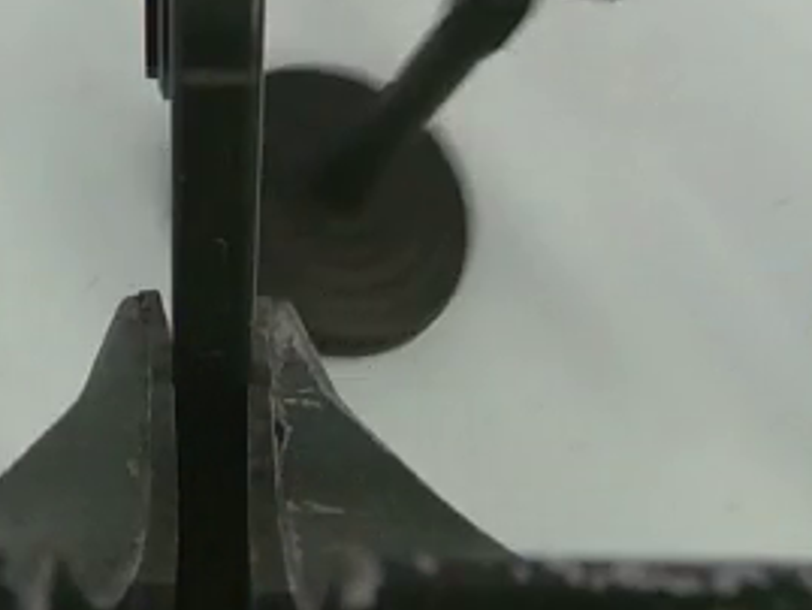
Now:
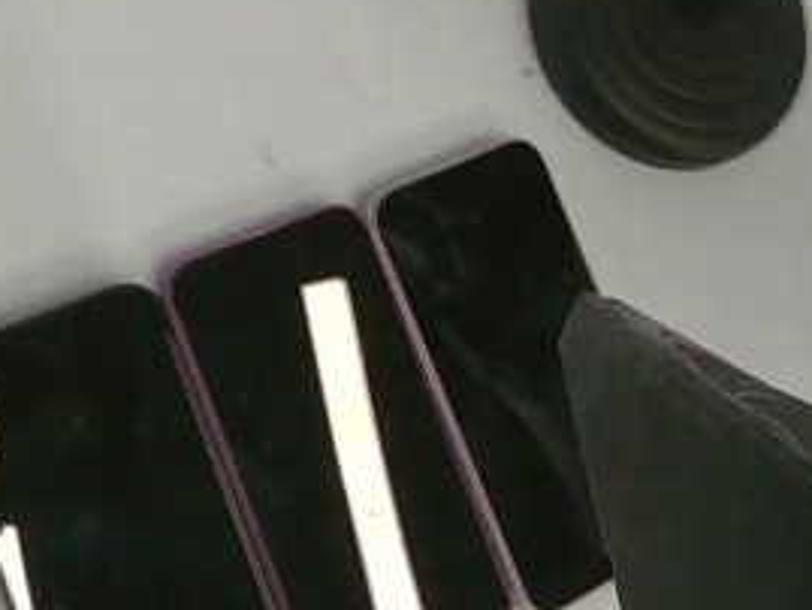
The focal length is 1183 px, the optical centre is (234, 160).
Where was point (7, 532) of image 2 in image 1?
out of view
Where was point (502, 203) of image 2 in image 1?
hidden
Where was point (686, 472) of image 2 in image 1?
on the gripper
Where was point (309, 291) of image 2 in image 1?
out of view
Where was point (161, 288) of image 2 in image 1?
out of view
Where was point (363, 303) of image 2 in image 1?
out of view
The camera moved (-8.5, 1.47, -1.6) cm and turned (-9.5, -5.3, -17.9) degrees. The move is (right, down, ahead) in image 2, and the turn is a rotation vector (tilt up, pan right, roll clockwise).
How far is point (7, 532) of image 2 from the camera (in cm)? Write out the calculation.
Match in image 1: out of view, so can't triangulate
Estimated depth ≈ 32.6 cm
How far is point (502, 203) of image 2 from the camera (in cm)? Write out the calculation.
Match in image 1: hidden, so can't triangulate
Estimated depth ≈ 39.5 cm
